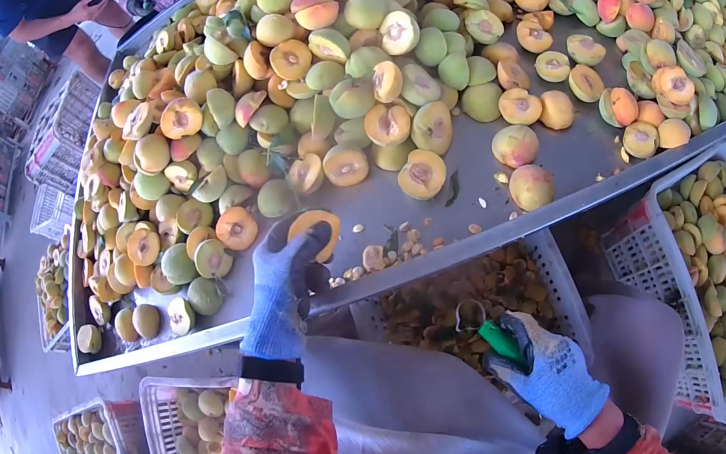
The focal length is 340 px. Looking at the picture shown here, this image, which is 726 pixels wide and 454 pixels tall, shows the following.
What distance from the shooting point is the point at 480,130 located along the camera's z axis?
1.485ft

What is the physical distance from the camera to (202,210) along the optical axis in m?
0.511

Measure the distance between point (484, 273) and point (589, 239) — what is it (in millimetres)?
378

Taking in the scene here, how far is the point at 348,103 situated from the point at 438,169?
0.460 ft

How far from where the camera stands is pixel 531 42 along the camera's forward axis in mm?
441

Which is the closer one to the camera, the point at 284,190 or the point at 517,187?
the point at 517,187

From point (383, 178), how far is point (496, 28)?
30.9cm

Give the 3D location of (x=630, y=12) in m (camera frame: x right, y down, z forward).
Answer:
(0.467, -0.383, 0.363)

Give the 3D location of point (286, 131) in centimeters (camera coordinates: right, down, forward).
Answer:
(-11.2, -13.8, 47.1)

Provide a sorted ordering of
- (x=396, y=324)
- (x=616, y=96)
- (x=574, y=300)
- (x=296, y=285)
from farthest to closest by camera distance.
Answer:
(x=396, y=324)
(x=574, y=300)
(x=616, y=96)
(x=296, y=285)

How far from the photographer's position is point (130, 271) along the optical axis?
0.526 metres

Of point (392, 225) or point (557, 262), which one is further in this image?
point (557, 262)

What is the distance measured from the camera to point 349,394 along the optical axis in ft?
1.301

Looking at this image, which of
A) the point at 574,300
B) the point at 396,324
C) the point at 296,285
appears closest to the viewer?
the point at 296,285

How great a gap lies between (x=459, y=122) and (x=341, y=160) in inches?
7.13

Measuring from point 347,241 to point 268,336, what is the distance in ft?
0.630

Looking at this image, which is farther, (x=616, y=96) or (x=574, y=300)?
(x=574, y=300)

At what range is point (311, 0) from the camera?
402 mm

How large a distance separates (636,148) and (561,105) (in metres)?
0.134

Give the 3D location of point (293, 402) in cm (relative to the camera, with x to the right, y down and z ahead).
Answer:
(-6.7, 16.5, 28.5)

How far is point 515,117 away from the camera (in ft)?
1.344

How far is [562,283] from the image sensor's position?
486mm

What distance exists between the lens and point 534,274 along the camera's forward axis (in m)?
0.586
